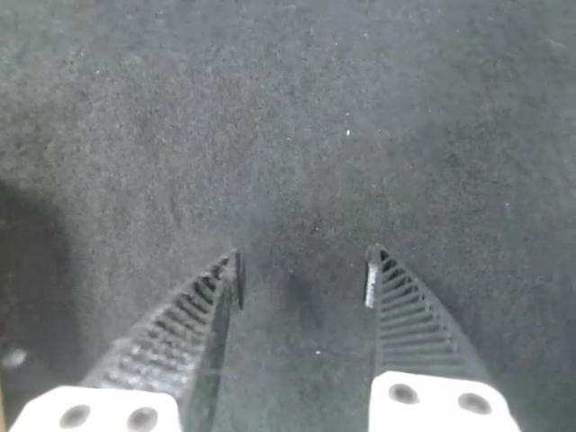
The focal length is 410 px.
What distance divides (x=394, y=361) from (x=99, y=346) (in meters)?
0.107

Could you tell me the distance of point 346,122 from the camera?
0.147 metres

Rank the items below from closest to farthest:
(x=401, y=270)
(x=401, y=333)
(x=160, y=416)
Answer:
(x=160, y=416)
(x=401, y=333)
(x=401, y=270)

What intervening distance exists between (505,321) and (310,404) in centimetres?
7.3

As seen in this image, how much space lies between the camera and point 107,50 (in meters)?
0.150

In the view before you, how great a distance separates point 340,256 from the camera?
0.472 feet

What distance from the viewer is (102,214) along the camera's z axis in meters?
0.146

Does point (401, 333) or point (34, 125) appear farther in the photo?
point (34, 125)

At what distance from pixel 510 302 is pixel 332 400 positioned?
70 mm

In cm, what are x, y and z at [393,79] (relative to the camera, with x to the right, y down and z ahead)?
(4.0, -4.7, 14.7)

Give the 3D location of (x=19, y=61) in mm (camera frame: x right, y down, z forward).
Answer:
(-97, -55, 151)

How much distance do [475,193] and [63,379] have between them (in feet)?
0.518

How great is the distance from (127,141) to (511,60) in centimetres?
14.1

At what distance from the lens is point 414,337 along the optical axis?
0.295ft

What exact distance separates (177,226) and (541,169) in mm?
130

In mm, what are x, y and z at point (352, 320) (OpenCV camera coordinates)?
(24, 38, 142)

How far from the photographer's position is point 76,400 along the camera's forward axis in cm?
7.2

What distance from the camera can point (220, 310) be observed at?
105 millimetres

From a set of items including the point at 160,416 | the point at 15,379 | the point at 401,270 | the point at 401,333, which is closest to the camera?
the point at 160,416

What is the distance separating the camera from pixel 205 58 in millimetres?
149

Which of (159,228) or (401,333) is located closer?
(401,333)

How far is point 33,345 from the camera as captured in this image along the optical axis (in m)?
0.143
